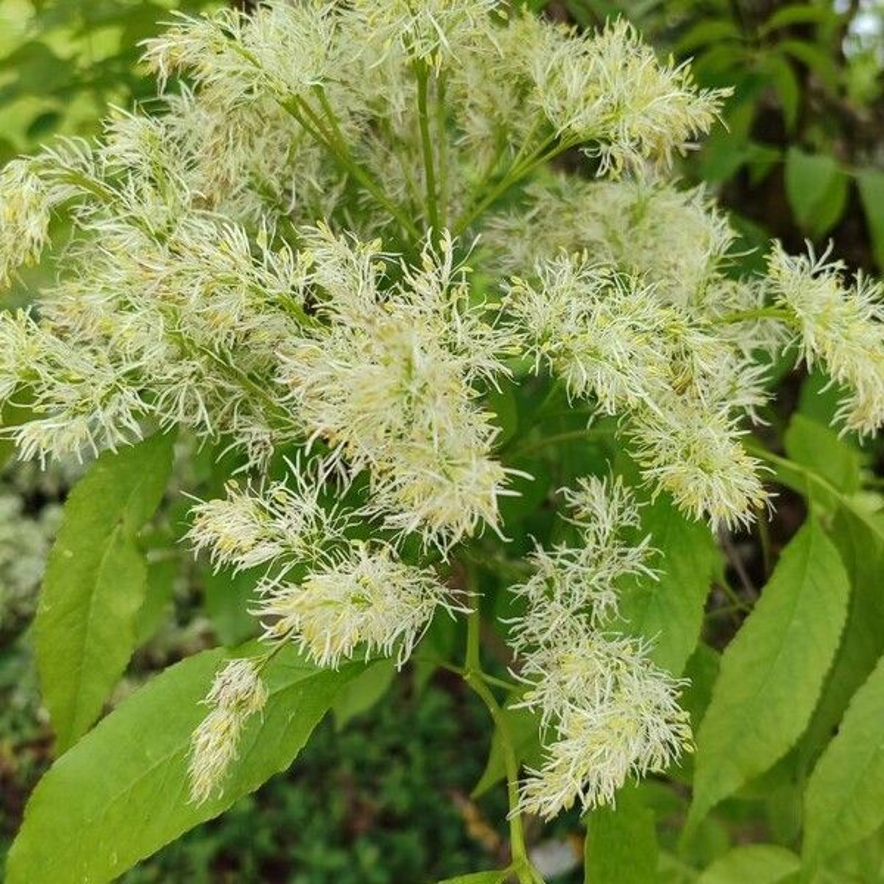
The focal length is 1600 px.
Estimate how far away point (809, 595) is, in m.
0.396
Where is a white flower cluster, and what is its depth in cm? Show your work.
Location: (593, 663)
Edge pixels: (587, 481), (595, 805)
Apparent span = √((595 - 587)² + (805 - 481)²) = 324 px
Physical span ≈ 7.1 cm
Distance from the camera = focal length · physical span / apparent span = 1600 · 7.1 / 324 = 35.1 cm
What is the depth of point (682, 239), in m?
0.413
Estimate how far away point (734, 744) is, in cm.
38.1
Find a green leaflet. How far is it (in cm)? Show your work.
Location: (97, 585)
Edge pixels: (59, 750), (130, 447)
Apparent span = √((130 - 59)² + (750 - 447)²) = 311 px
Physical span ≈ 7.6 cm
Distance from the camera = focal length · physical span / apparent span = 1600 · 7.6 / 311 = 39.1 cm
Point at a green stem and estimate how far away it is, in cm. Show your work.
Location: (426, 143)
Edge pixels: (419, 61), (435, 234)
Apparent span = √((435 - 419)² + (234 - 61)²) = 174 px
Physical span ≈ 4.0 cm
Distance from the camera = focal length · physical span / apparent span = 1600 · 4.0 / 174 = 36.8 cm
